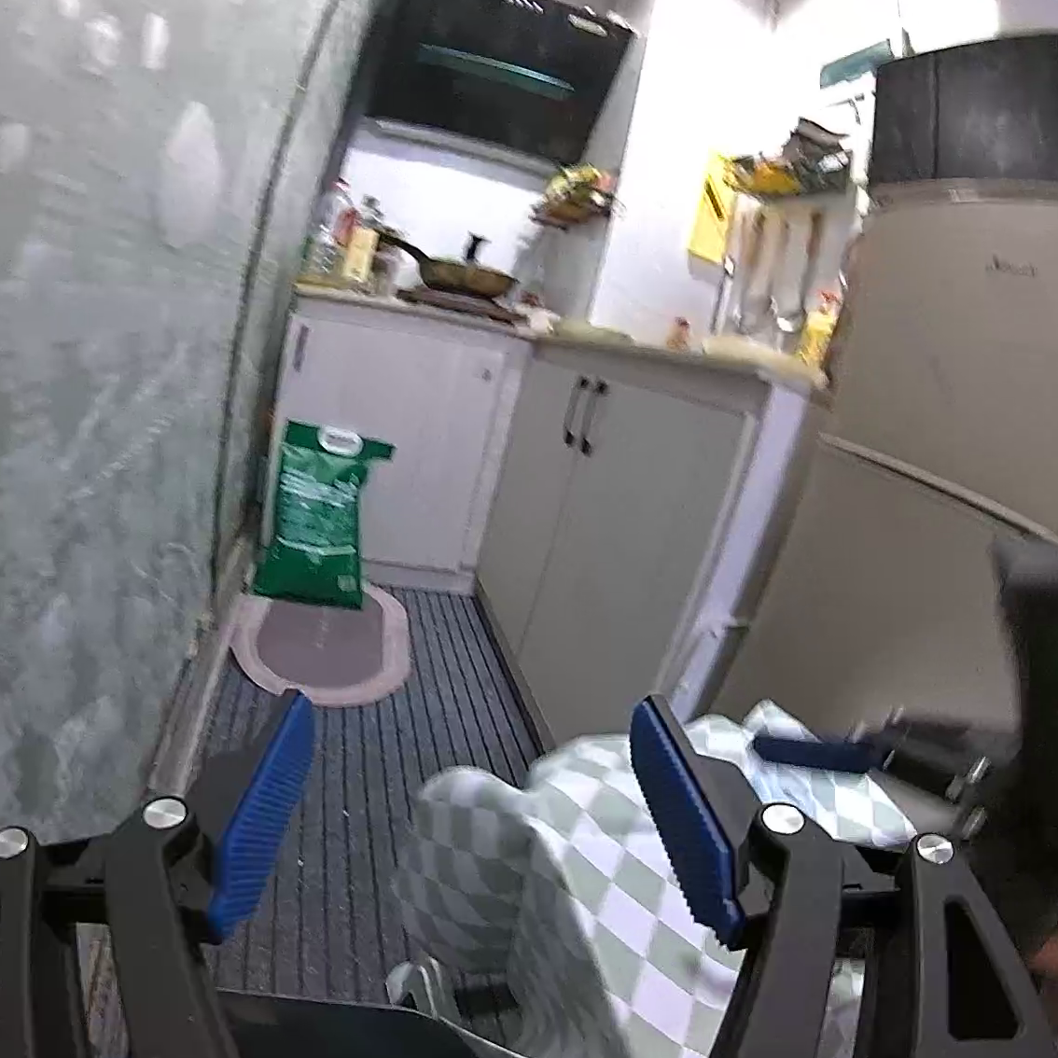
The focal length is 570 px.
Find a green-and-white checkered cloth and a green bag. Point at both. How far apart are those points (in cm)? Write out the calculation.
Green-and-white checkered cloth: pixel (570, 879), depth ~ 23.4 cm
Green bag: pixel (319, 522), depth ~ 129.2 cm
Difference across the image ~ 45.6 cm
Depth difference = 129.2 - 23.4 = 105.8 cm
Straight-line distance = sqrt(difference across the image**2 + depth difference**2) = sqrt(45.6**2 + 105.8**2) = 115.2 cm
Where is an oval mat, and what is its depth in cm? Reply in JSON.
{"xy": [327, 646], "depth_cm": 117.6}
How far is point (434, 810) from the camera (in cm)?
37.2
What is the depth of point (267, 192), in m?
0.702
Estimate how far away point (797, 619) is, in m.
0.547
